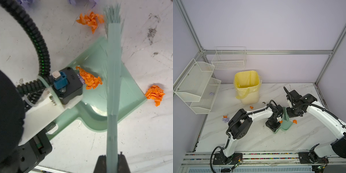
The spot at pixel <162, 164> is how far from the camera (millimeters)? Roughly is fine.
253
Find out if the spot at pixel <82, 147> is farther than 630 mm from the camera
No
Distance of the spot at pixel <50, 83> from the lens (millimeters)? Roughly is fine.
133
What is the true 3D distance from the spot at pixel <50, 83> to the spot at pixel <121, 12> (millimeters)? Roughly is fine.
180
I want to know how far the spot at pixel <162, 118> is from the camera. In millimeters, please. Roughly is fine.
235
Estimate depth: the spot at pixel <129, 21>. In millimeters, please. Roughly is fine.
219
